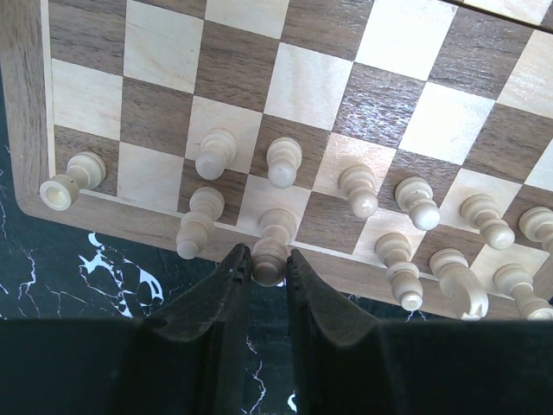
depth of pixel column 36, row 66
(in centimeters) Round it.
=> approximately 16 cm
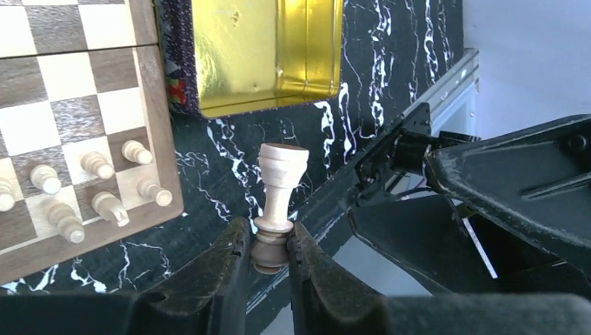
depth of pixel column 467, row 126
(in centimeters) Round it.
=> approximately 80 cm
